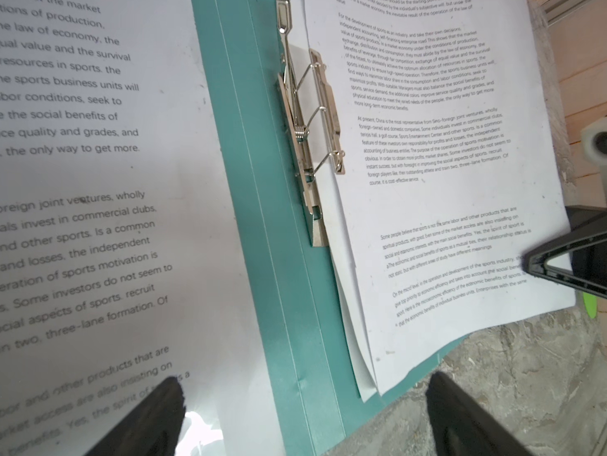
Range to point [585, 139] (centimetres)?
Approximately 22.2 cm

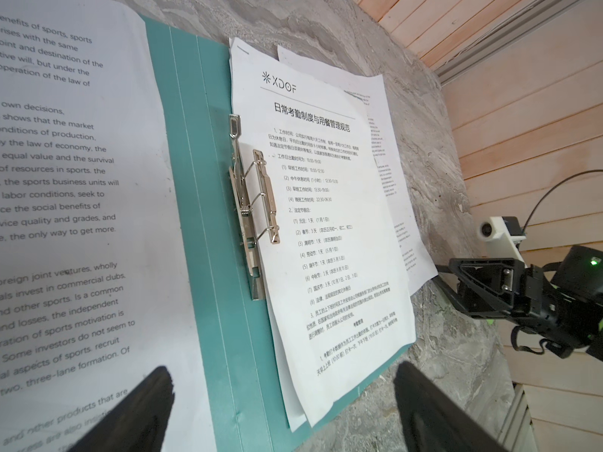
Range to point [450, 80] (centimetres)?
Approximately 68.3 cm

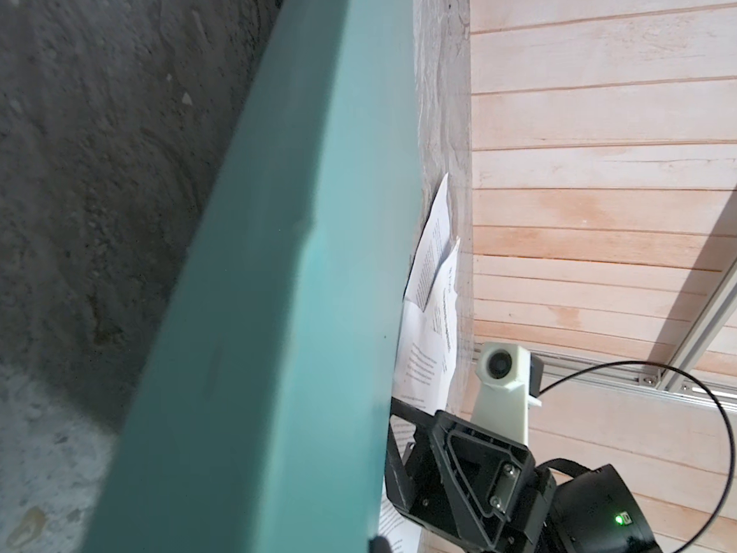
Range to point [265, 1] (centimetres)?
Approximately 15.8 cm

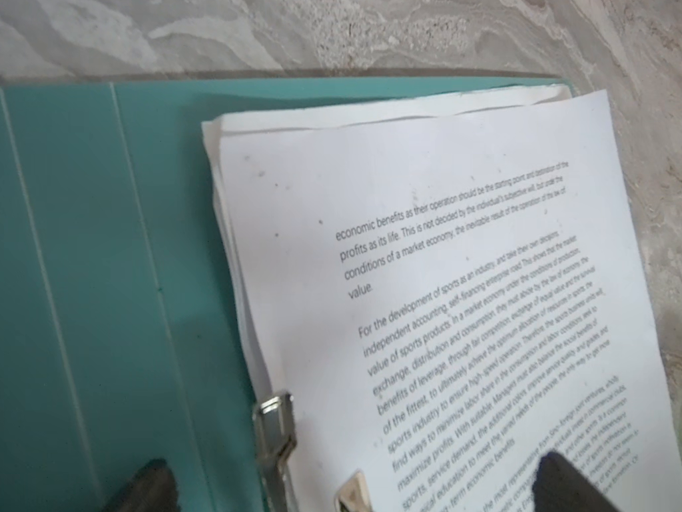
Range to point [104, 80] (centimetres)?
Approximately 10.4 cm

